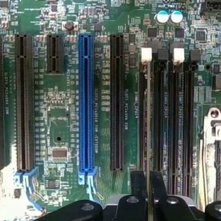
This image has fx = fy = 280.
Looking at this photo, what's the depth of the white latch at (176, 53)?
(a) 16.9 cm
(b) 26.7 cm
(a)
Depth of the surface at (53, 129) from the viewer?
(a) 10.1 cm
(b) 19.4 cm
(b)
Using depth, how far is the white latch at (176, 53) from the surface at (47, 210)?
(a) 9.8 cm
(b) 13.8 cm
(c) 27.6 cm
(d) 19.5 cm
(b)
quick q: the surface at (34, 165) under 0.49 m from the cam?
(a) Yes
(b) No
(a)
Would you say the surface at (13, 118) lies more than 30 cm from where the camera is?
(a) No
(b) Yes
(a)
